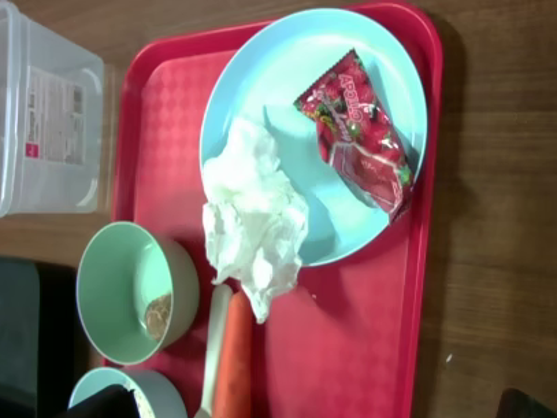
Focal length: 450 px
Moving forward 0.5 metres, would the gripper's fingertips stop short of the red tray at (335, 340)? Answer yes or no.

No

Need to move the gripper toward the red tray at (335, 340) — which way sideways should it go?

Right

